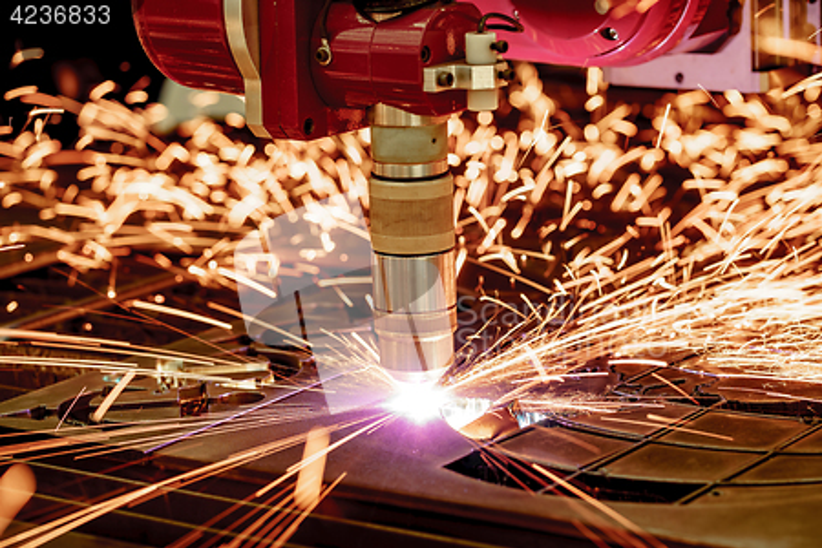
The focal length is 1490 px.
Width of the silver metal cylinder located at (411,243) please. Use millimeters.
Answer: 47 millimetres.
Find the distance between the silver metal cylinder located at (411,243) and the camera. Use millimeters.
Answer: 900 millimetres.
The silver metal cylinder located at (411,243) length, in millimeters?
Answer: 165 millimetres.
